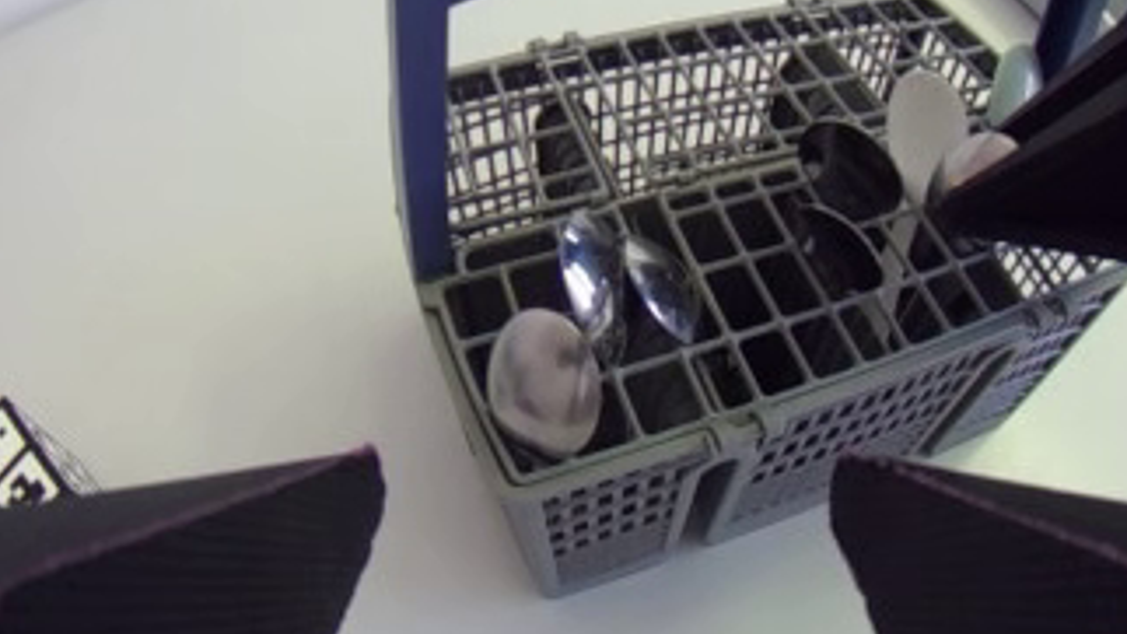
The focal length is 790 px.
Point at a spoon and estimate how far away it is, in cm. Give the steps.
Location: (544, 369)
Opposite edges: (544, 309), (544, 453)
Apparent size = 453 − 309 = 144 px
Physical size ≈ 3.3 cm
Distance = focal length × physical size ÷ apparent size = 790 × 3.3 ÷ 144 = 18.1 cm
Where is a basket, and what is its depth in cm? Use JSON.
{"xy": [964, 331], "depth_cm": 19.8}
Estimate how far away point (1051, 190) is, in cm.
16.7
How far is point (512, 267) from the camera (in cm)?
20.4
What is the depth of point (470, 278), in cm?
20.3
